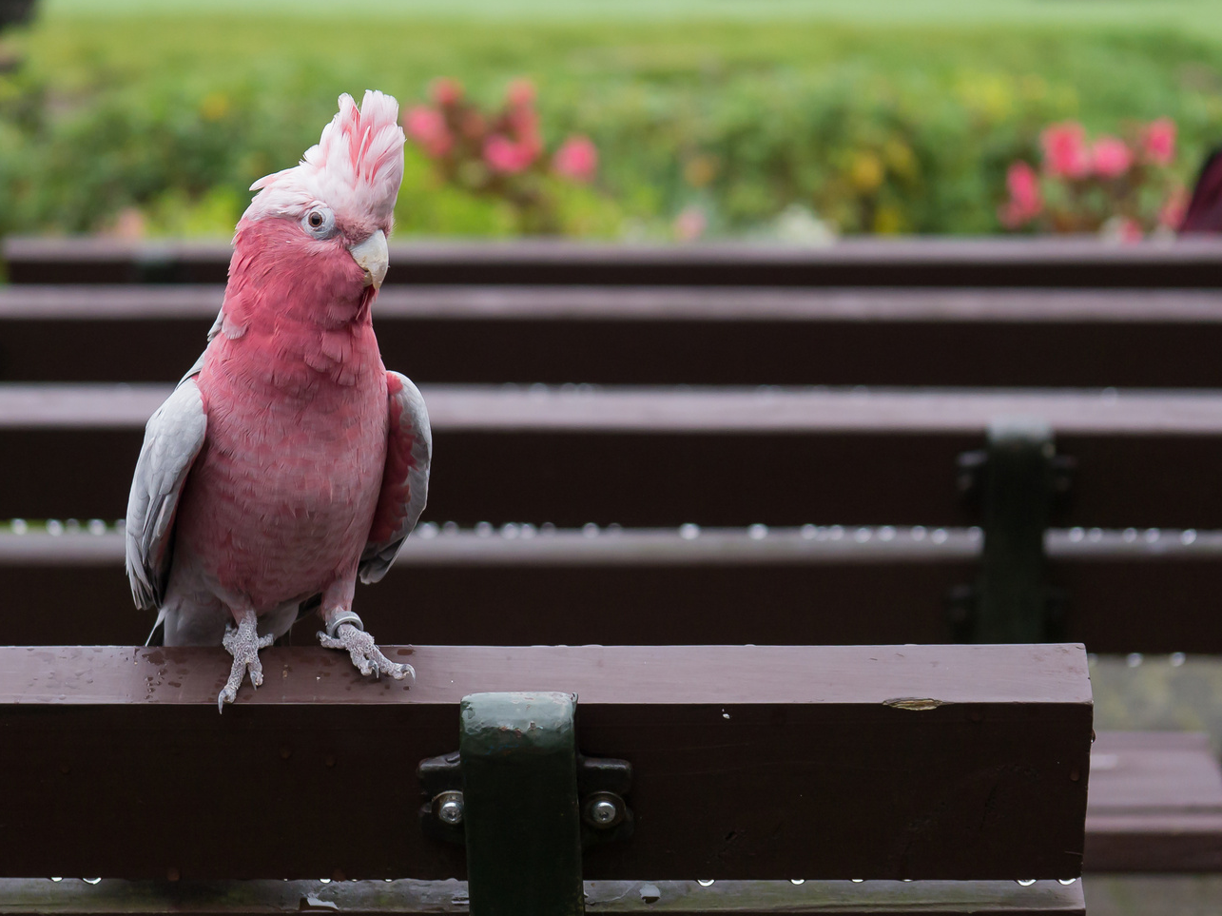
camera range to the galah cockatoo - 33.5 in
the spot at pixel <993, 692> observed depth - 29.8 in
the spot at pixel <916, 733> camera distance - 29.9 in
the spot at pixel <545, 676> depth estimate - 30.9 in
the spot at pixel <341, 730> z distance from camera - 30.7 in
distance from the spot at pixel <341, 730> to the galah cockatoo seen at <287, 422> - 5.8 in
